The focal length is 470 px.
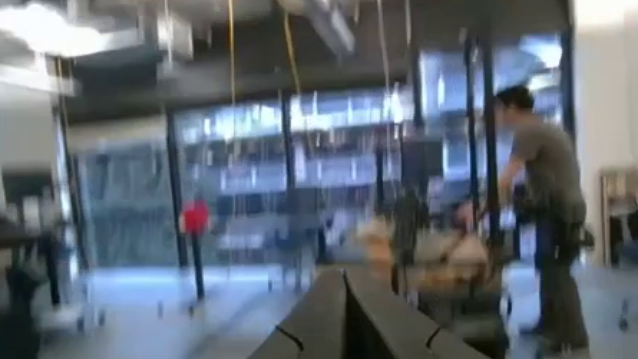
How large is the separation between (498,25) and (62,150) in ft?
14.94

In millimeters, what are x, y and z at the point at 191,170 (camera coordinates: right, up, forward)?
(-1353, 94, 4891)

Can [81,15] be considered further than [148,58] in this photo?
No

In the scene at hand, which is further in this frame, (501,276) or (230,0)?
(230,0)

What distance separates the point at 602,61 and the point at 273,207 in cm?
317.0

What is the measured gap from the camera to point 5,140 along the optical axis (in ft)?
14.07

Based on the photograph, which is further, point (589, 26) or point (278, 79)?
point (278, 79)

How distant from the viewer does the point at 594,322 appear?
314.2 cm

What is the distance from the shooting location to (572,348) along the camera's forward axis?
2475 mm

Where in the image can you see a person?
(546,236)

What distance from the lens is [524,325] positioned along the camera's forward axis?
9.850ft

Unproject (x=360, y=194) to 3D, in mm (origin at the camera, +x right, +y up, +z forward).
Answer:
(393, -150, 4462)

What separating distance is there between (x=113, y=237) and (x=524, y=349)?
4221 millimetres

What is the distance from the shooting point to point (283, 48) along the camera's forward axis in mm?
4664

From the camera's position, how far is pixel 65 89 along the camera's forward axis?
16.131 ft

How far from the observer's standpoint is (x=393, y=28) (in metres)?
4.46

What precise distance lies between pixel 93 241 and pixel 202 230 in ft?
5.23

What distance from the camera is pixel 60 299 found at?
449.5 centimetres
